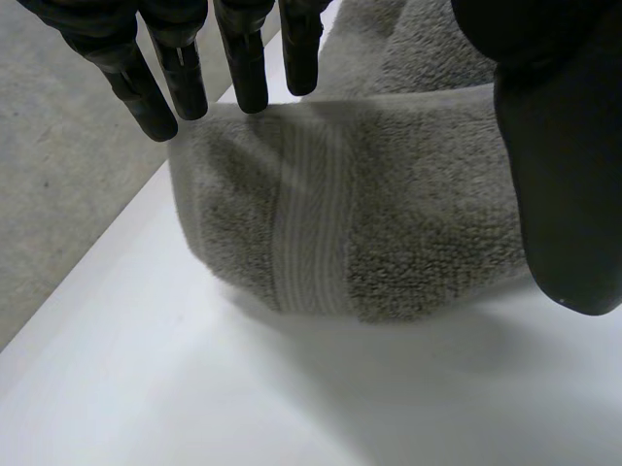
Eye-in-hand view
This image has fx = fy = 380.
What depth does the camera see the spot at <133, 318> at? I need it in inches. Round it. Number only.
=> 16
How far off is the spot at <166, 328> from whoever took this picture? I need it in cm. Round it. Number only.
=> 35
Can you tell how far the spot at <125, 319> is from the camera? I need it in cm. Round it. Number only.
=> 40
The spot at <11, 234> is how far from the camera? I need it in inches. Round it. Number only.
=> 20
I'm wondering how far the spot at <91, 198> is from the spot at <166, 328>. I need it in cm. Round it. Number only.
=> 32
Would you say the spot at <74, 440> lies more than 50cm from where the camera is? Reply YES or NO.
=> NO
